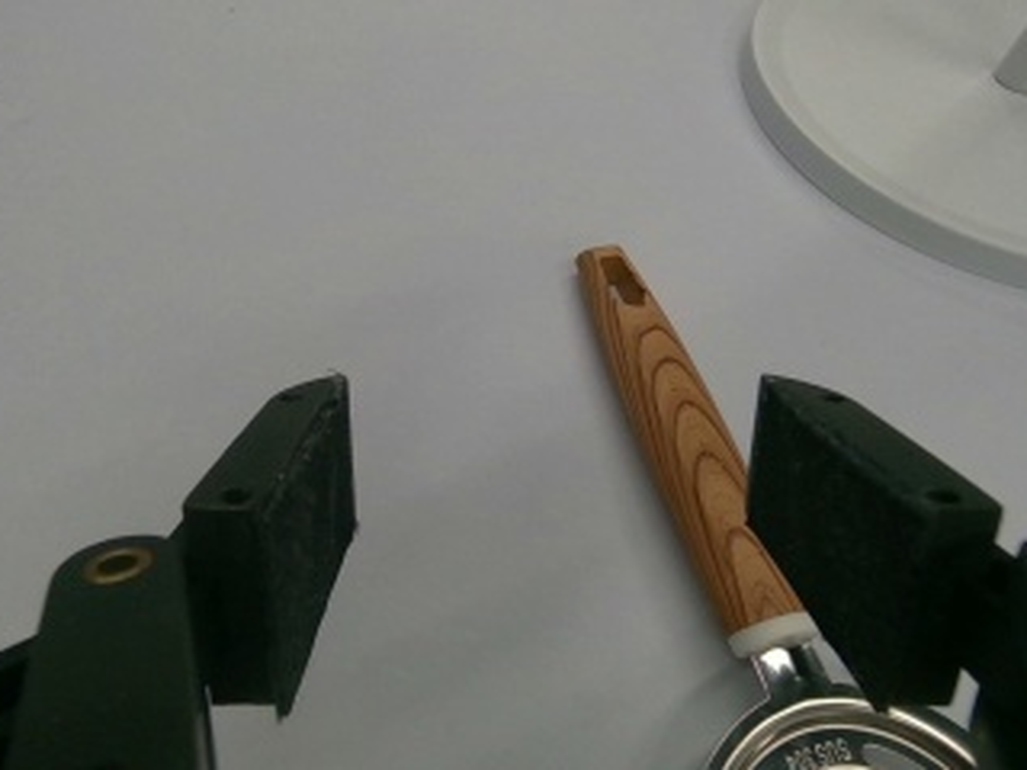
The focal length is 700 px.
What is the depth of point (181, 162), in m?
0.24
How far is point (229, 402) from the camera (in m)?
0.19
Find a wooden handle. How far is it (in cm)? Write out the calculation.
Location: (669, 405)
Edge pixels: (643, 452), (720, 419)
Span in pixels = √((720 − 643)² + (452 − 419)²) = 84 px
Actual span ≈ 2.0 cm
Depth = focal length × actual span / span in pixels = 700 × 2.0 / 84 = 16.7 cm
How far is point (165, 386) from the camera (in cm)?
19.3
